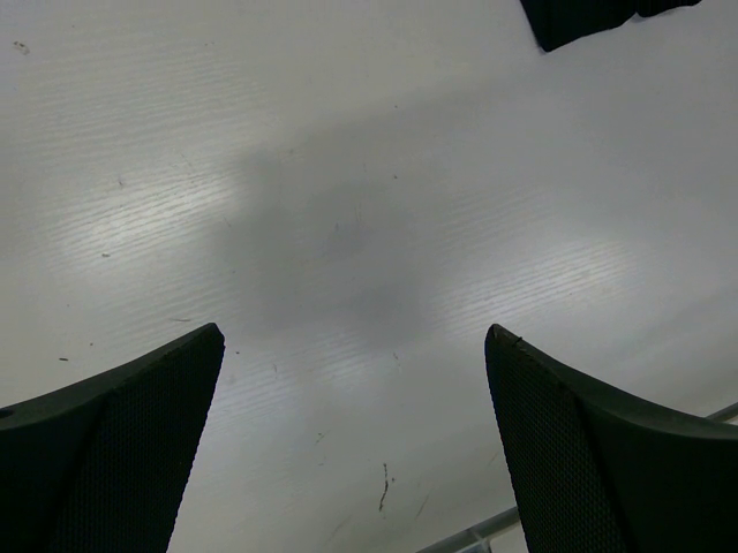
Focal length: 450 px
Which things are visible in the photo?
The photo shows two dark gripper fingers, a scuffed pale surface, part of a black item, and a grey edge or rail.

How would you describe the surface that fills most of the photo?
It is a flat, pale, slightly shiny surface with a faint grain and scattered dark marks and scuffs.

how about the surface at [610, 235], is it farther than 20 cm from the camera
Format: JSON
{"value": true}

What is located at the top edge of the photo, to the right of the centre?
It is a black item, only partly in view, that cannot be identified with certainty.

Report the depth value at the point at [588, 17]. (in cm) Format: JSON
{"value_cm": 30.4}

